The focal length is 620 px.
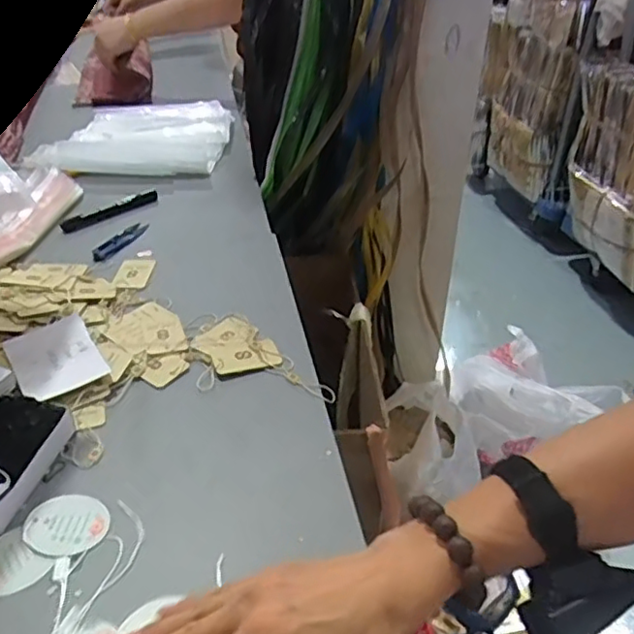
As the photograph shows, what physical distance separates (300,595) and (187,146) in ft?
2.531

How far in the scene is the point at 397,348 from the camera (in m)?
1.227

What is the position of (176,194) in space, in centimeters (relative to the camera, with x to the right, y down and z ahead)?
(-20.7, -18.1, 91.4)

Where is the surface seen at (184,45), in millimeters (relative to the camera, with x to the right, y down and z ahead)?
(-349, -718, 1632)

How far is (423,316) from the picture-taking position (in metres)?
1.177

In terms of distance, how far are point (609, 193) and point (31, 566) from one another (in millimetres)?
1575

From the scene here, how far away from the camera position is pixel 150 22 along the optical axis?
45.90 inches

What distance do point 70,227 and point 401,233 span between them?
0.535 m

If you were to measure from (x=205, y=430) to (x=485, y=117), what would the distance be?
1.964 metres

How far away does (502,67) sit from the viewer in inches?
80.07

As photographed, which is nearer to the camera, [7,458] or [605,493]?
[605,493]

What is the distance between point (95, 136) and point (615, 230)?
4.079 feet

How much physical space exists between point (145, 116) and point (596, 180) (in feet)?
3.796

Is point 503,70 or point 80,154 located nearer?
point 80,154

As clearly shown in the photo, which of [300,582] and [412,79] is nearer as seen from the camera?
[300,582]

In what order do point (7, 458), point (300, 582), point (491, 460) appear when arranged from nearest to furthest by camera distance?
point (300, 582) → point (7, 458) → point (491, 460)

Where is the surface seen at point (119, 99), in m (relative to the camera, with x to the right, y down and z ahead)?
(-0.383, -0.423, 1.202)

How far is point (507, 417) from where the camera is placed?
1204 mm

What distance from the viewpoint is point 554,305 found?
75.63 inches

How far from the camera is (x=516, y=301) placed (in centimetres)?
203.2

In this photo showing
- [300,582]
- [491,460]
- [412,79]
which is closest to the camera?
[300,582]

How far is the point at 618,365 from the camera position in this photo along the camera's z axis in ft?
5.769

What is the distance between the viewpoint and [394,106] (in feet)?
3.009
